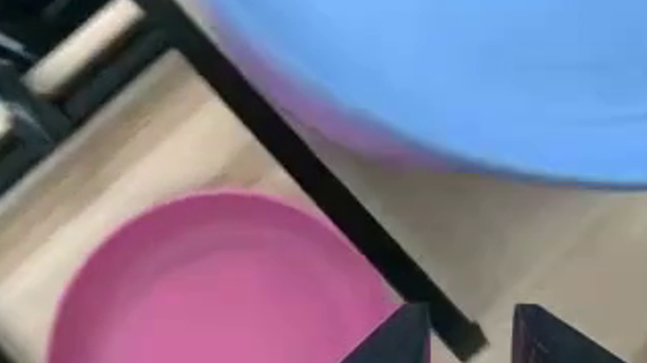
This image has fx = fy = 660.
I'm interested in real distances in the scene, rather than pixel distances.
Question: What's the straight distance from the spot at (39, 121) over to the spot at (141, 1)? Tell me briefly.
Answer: About 18.7 centimeters.

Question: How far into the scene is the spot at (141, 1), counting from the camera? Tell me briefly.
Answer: Approximately 23.8 centimeters.

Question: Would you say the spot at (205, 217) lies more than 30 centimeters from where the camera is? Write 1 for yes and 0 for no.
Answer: 1

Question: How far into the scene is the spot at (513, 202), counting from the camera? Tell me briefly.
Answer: About 38.4 centimeters from the camera.

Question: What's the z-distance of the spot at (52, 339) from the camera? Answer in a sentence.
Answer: I'd say 38.1 centimeters.

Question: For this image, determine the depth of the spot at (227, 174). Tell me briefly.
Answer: 40.6 centimeters from the camera.

